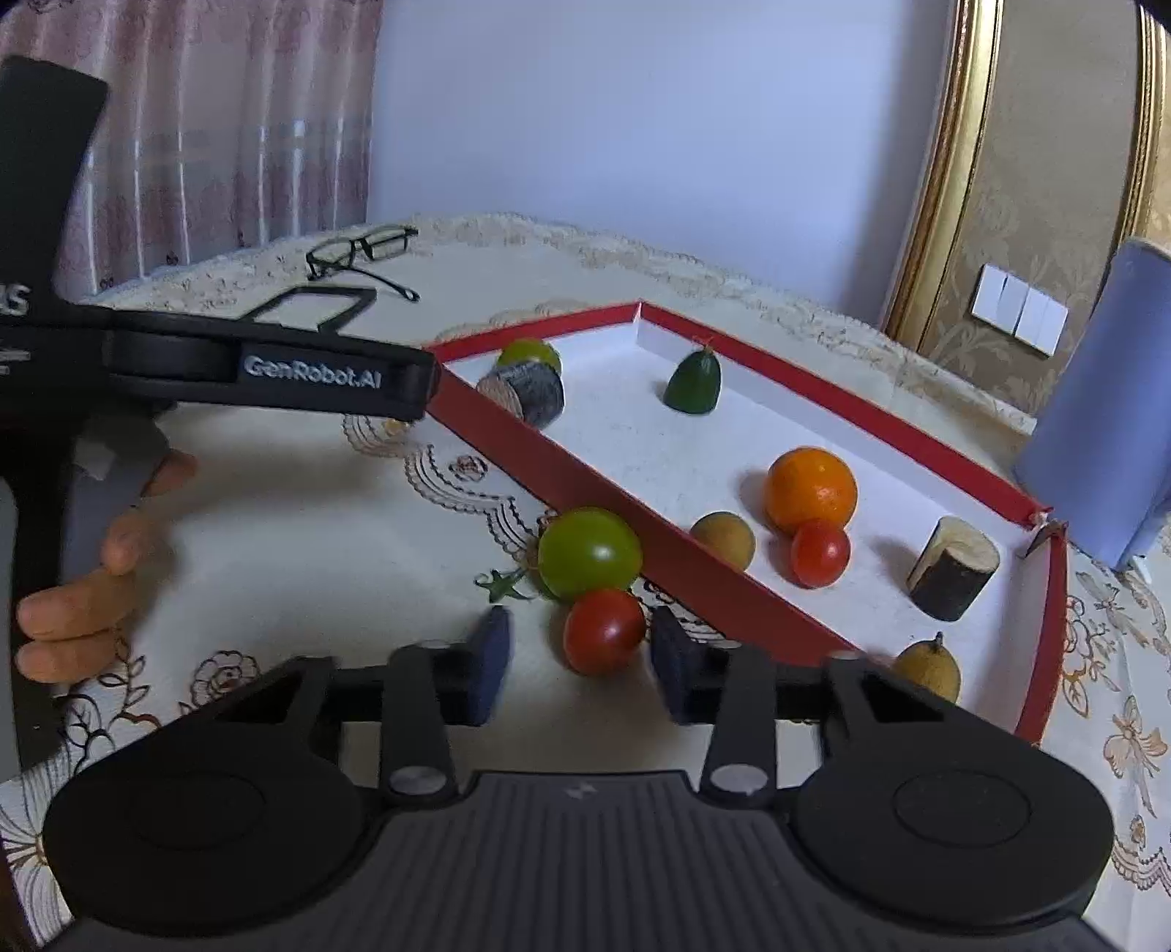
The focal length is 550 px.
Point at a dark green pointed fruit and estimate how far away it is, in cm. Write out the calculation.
Pixel: (692, 383)
Edge pixels: (684, 413), (709, 349)
Size in pixels = √((709 - 684)² + (413 - 349)²) = 69 px
Physical size ≈ 4.0 cm
Depth = focal length · physical size / size in pixels = 550 · 4.0 / 69 = 31.9 cm
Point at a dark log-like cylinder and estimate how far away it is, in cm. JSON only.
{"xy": [952, 568], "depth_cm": 18.8}
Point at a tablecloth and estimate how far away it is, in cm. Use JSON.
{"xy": [307, 513], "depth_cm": 20.7}
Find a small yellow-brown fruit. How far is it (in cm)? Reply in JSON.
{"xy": [929, 668], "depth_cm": 14.9}
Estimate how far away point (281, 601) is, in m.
0.170
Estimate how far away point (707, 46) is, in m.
0.725
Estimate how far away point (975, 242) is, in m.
0.624
